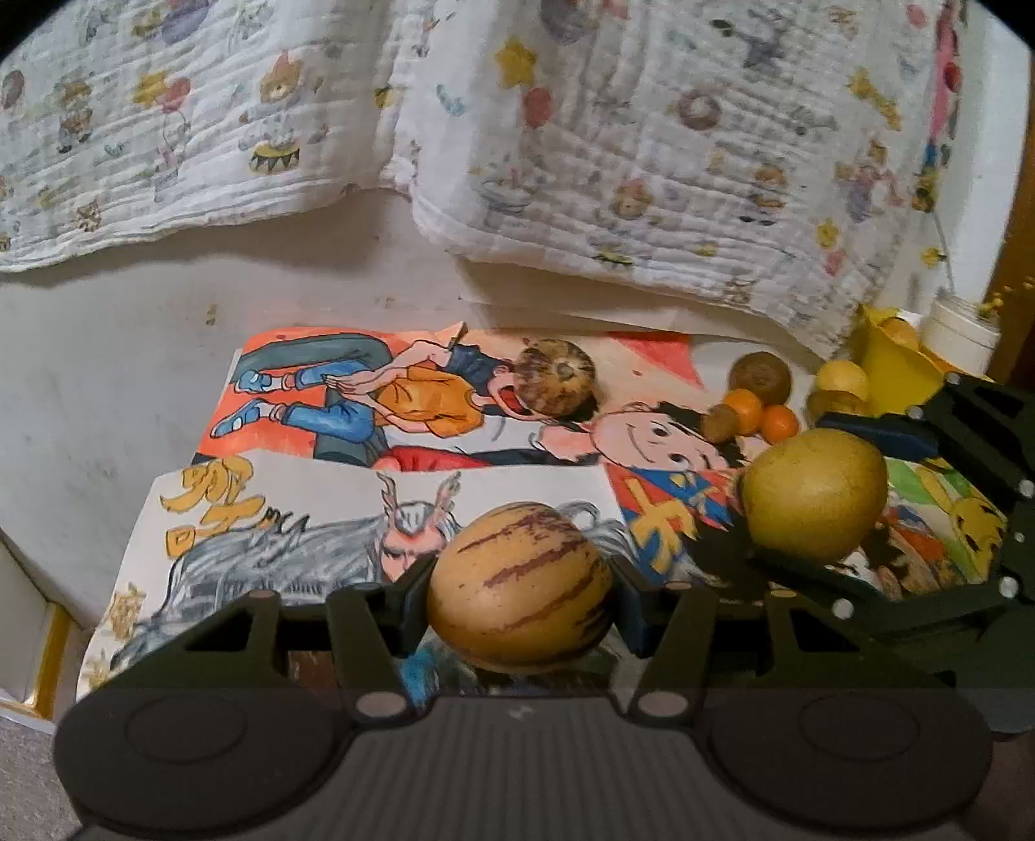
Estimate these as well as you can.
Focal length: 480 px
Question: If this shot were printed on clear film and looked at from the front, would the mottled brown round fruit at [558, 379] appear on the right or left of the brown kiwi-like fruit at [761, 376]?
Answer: left

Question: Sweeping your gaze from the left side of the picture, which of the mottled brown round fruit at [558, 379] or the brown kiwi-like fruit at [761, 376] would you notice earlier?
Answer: the mottled brown round fruit

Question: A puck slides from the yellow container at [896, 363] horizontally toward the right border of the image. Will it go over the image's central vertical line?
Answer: no

